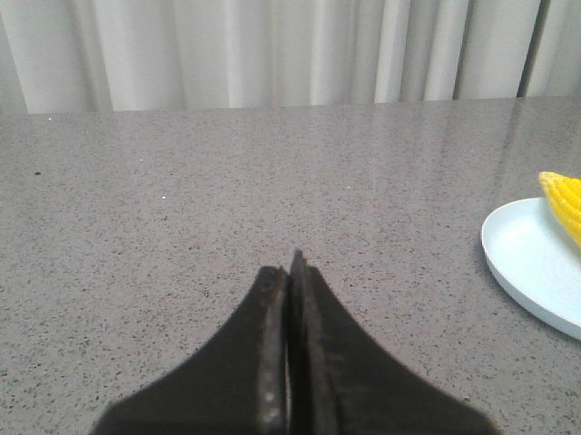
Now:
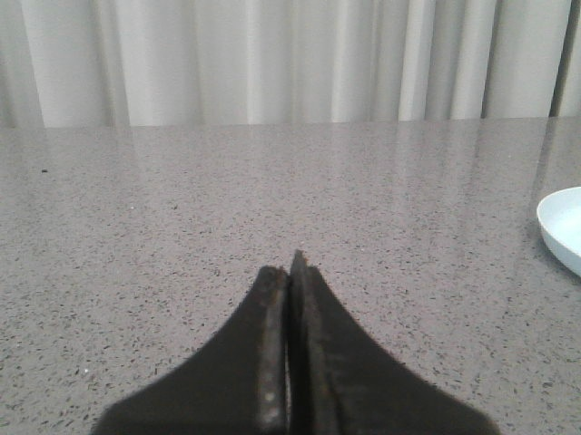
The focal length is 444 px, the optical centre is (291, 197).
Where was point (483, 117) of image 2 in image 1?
[454, 98]
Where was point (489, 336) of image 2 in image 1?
[428, 355]
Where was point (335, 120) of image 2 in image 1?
[314, 103]
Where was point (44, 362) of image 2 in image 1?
[69, 388]
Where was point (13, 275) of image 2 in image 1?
[28, 300]
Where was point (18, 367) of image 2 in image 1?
[48, 394]
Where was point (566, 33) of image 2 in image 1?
[538, 16]
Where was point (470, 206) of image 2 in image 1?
[429, 213]
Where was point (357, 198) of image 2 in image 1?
[330, 205]
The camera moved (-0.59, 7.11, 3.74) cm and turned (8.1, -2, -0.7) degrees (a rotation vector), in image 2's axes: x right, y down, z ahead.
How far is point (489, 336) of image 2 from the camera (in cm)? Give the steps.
In image 1: (428, 355)
Lens distortion: small
Corrected for the turn = (428, 355) rotated by (-8.1, 2, 0.7) degrees = (452, 434)
Disparity in y = 434 - 336 = 98 px
Pixels from centre = 434 - 197 = 237 px
Depth = (focal length × move down - pixels from centre × move ahead) / disparity = (444 × 7.11 - 237 × 3.74) / 98 = (3156.84 - 886.38) / 98 = 2270.46 / 98 = 23.2 cm
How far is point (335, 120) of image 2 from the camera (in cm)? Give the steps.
In image 1: (314, 103)
Lens distortion: small
Corrected for the turn = (314, 103) rotated by (-8.1, 2, 0.7) degrees = (330, 167)
Disparity in y = 167 - 120 = 47 px
Pixels from centre = 167 - 197 = -30 px
Depth = (focal length × move down - pixels from centre × move ahead) / disparity = (444 × 7.11 - (-30) × 3.74) / 47 = (3156.84 - (-112.2)) / 47 = 3269.04 / 47 = 69.6 cm
